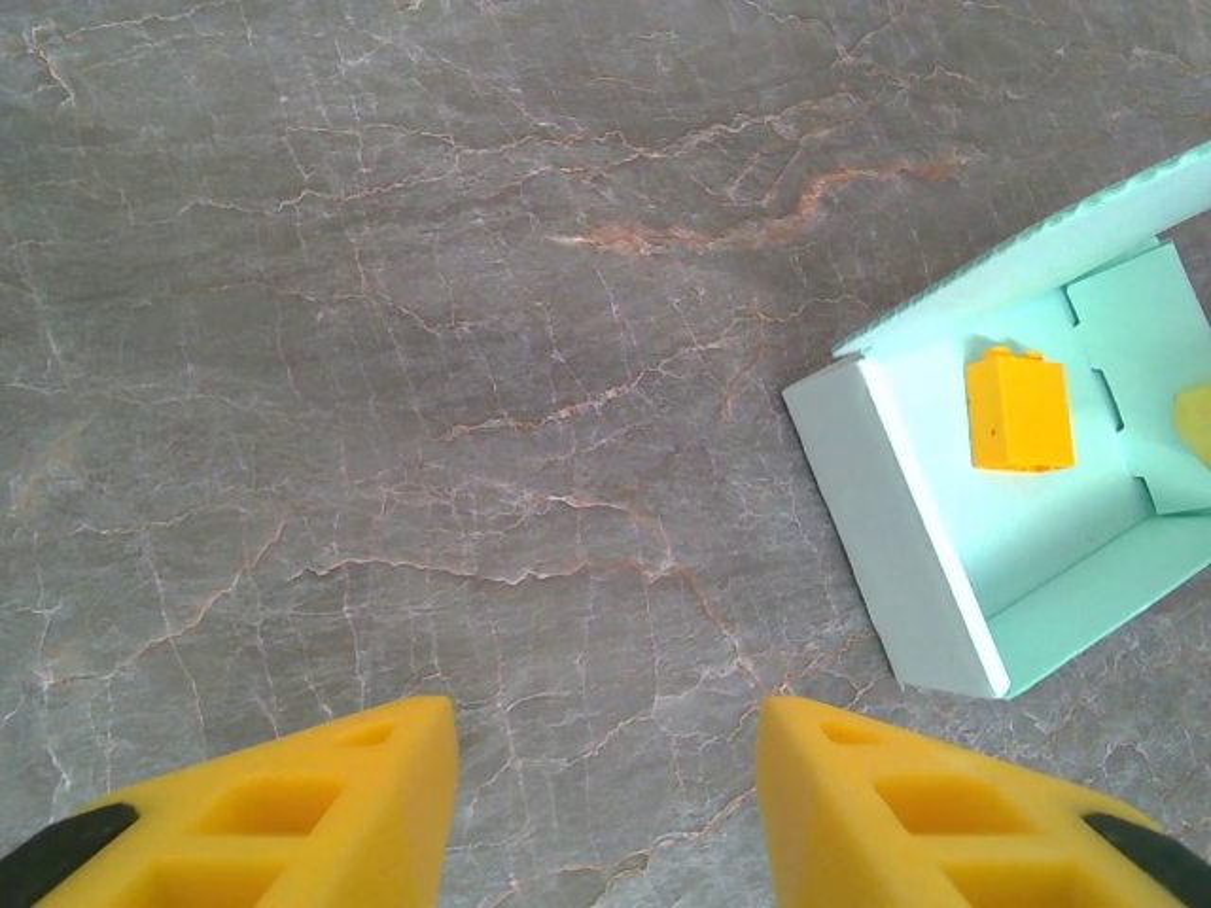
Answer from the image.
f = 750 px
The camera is 7.9 inches above the work surface.
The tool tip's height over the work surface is 4.3 inches.
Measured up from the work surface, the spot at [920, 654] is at 0.7 inches.
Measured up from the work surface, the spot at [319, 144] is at 0.0 inches.
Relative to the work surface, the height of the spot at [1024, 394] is 0.6 inches.
